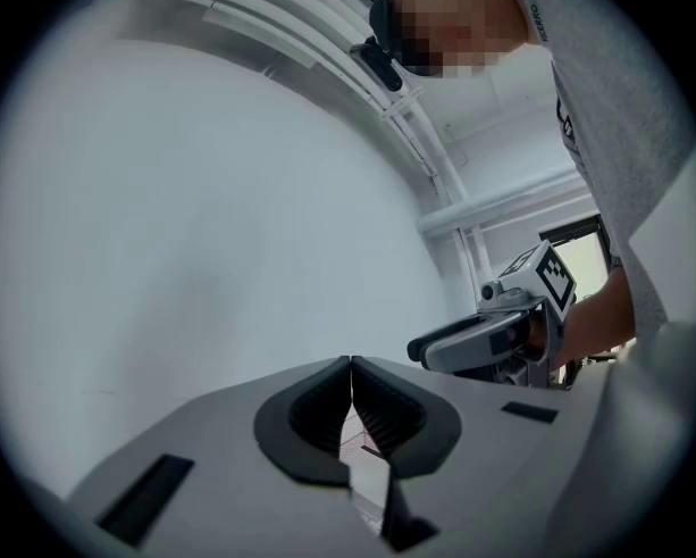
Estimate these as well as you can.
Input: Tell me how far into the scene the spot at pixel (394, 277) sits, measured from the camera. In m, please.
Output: 1.035m.
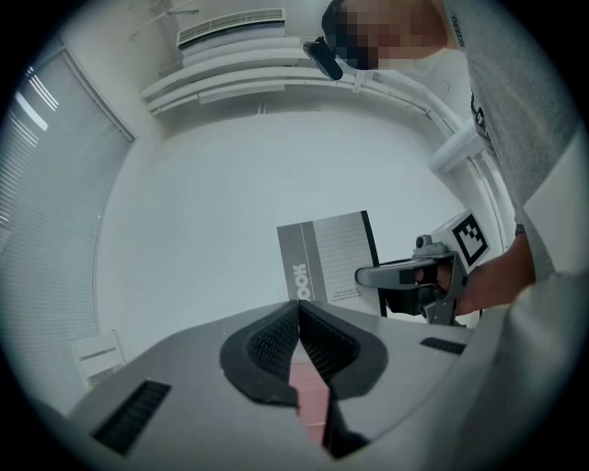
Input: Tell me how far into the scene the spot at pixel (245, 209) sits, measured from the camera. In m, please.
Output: 0.803m.
